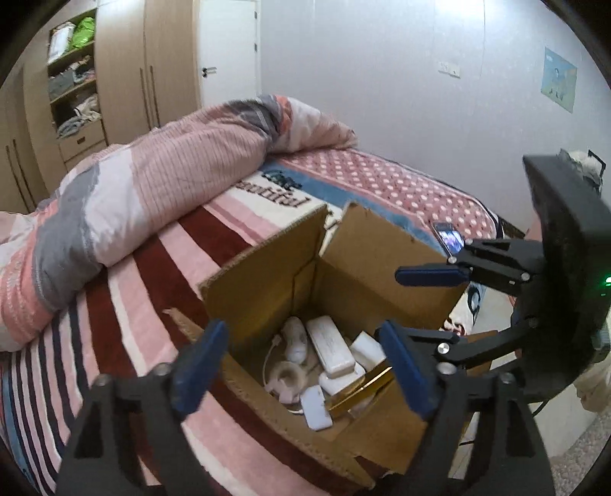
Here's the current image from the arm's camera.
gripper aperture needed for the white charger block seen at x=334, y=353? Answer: 3.5 cm or so.
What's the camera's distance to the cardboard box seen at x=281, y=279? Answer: 22.0 cm.
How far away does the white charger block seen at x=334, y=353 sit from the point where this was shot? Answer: Approximately 25.0 cm.
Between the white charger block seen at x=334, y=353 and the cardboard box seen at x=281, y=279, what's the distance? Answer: 10.9 cm
